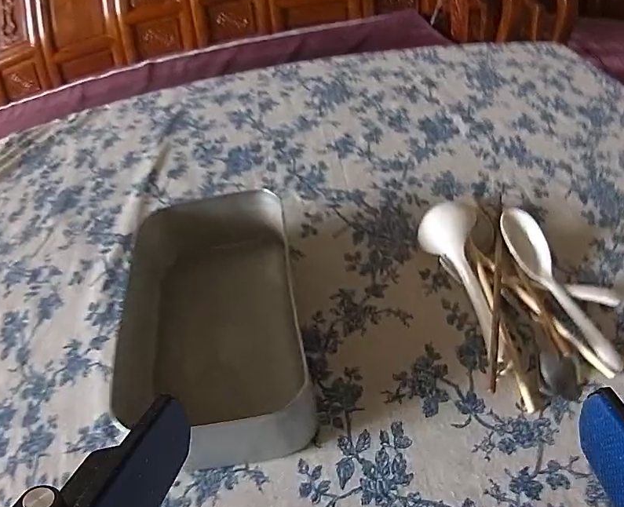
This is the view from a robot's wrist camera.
Q1. Measure the surface at (263, 241) to the surface at (31, 285), straight line.
A) 42.3 cm B) 24.9 cm
A1. B)

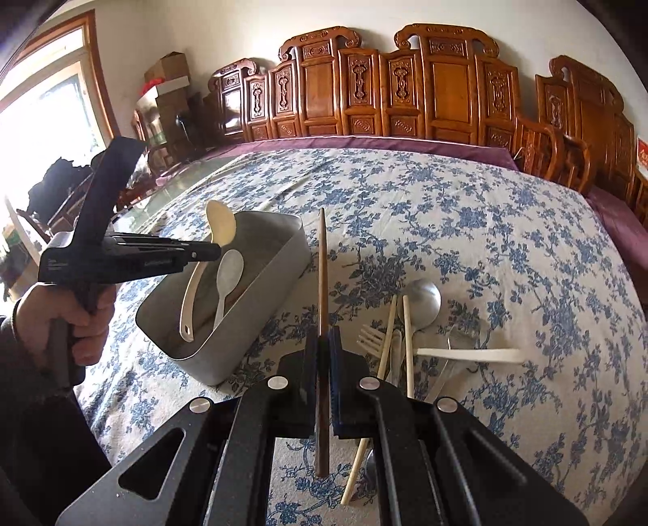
Q2. Measure the surface at (452, 408) to the surface at (414, 94), straight line.
A) 59.9 cm B) 27.4 cm C) 130.7 cm D) 12.6 cm
A2. C)

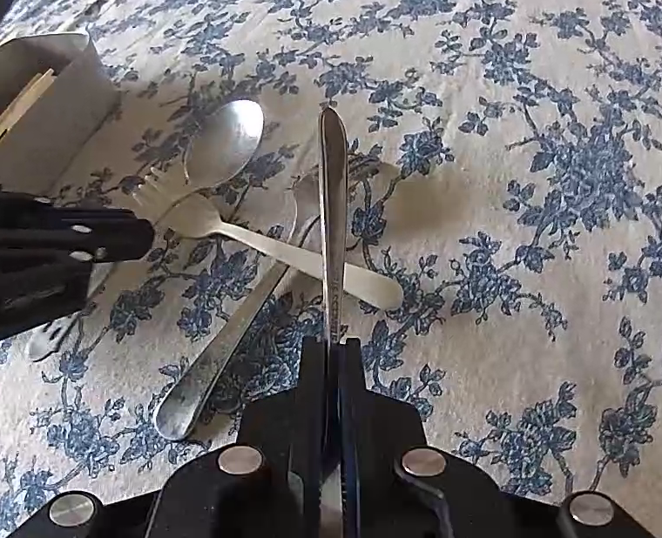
Q3. Measure the surface at (604, 217) to the surface at (23, 468), straight line.
A) 30.8 cm B) 19.0 cm
A3. A)

